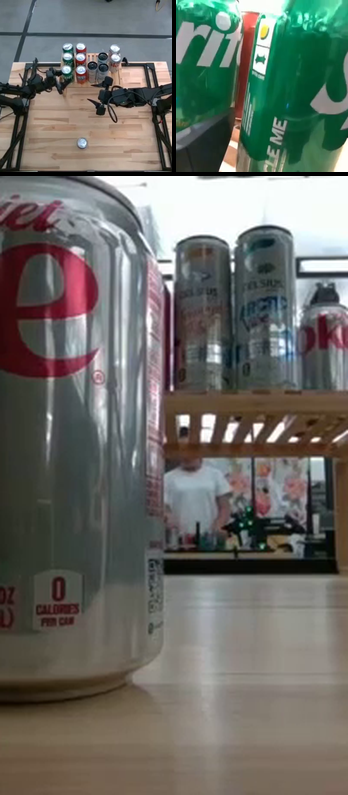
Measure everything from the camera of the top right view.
depth to the green can at pixel <306, 81>: 6 cm
range to the surface at <338, 70>: 6 cm
proximity winner the surface at <192, 138> vs the surface at <237, 155>: the surface at <192, 138>
direct distance the surface at <237, 155>–the green can at pixel <306, 81>: 6 cm
camera proximity the surface at <284, 80> vs the surface at <183, 66>: the surface at <284, 80>
the surface at <271, 13> depth (from camera): 7 cm
the surface at <338, 70> / the surface at <183, 66> distance: 9 cm
measured depth of the surface at <336, 133>: 7 cm
